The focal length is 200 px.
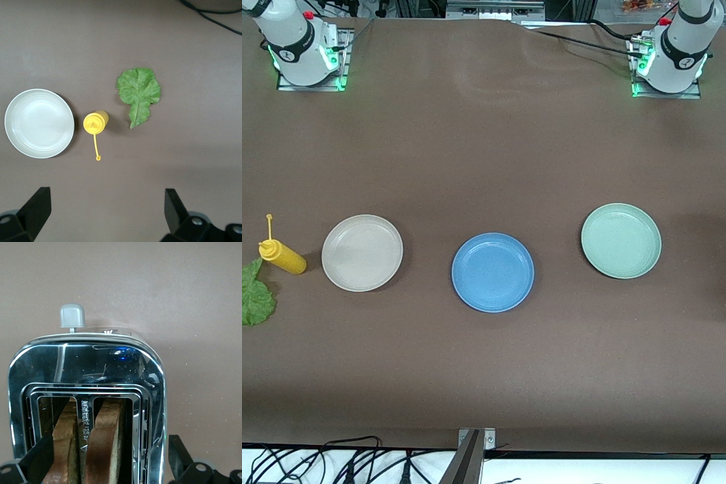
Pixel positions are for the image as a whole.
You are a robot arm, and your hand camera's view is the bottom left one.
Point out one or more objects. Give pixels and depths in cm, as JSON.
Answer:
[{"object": "toaster", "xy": [87, 368], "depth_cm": 17.2}, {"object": "bread slices", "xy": [105, 443], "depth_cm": 15.6}]

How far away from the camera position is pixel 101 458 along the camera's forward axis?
0.492 feet

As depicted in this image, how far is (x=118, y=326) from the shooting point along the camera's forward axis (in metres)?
0.346

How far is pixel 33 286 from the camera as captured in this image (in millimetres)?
339

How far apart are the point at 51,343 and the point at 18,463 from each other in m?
0.096

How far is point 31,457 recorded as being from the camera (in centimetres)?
11.8

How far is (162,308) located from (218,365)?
147 millimetres

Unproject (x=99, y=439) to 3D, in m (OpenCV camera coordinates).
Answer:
(-0.018, 0.062, 0.157)

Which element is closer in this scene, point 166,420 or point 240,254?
point 166,420

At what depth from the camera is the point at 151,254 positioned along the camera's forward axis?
0.322 meters

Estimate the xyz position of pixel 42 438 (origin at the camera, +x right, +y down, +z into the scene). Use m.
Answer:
(-0.057, 0.055, 0.142)

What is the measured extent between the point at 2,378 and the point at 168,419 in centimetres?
32.7

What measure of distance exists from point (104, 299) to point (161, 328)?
0.111 meters

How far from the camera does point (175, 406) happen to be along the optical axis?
0.370m

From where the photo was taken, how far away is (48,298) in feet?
1.122

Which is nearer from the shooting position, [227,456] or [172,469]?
[172,469]

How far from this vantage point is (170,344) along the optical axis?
0.349 m

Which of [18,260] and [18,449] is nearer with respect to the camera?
[18,449]
